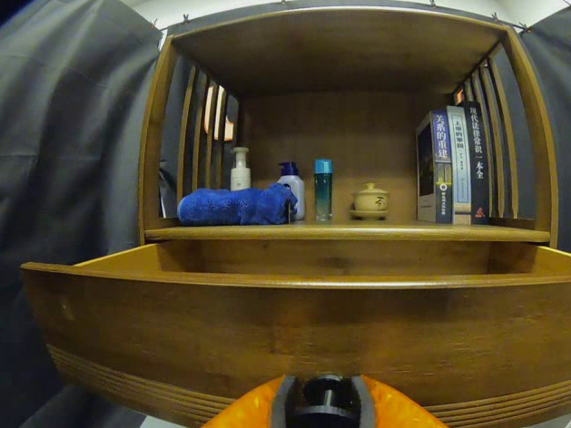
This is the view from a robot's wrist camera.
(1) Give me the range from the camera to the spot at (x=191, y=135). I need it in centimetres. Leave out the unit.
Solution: 54.2
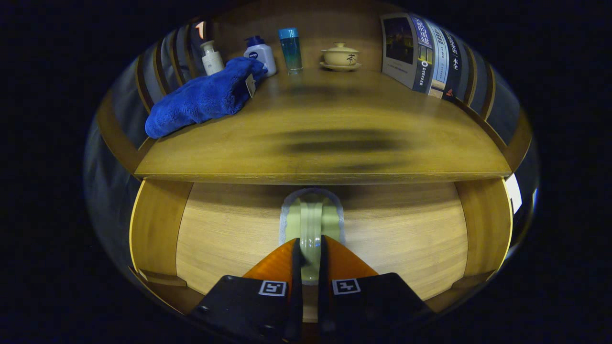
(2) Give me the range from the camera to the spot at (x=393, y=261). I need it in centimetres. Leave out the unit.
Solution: 14.7
